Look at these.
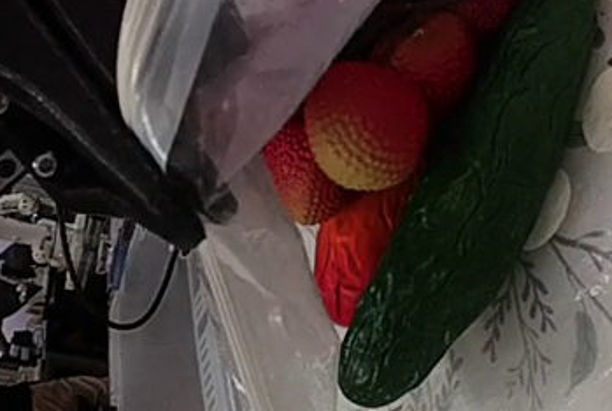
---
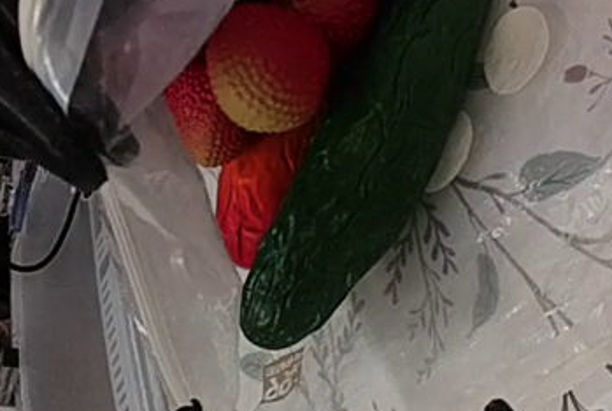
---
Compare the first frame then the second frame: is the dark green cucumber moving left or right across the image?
left
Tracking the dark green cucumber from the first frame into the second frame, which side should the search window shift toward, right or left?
left
